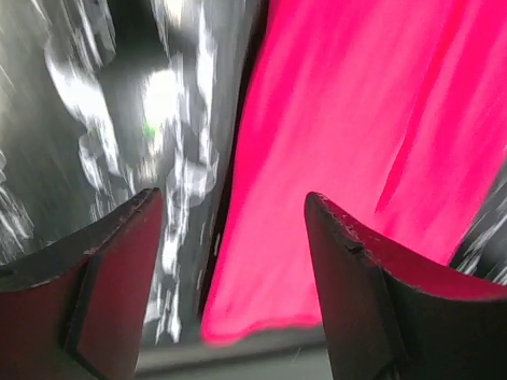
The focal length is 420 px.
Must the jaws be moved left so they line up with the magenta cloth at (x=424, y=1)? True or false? False.
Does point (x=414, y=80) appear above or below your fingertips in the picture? Above.
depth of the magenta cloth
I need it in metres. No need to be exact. 0.23
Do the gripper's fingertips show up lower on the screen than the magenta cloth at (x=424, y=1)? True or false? True.
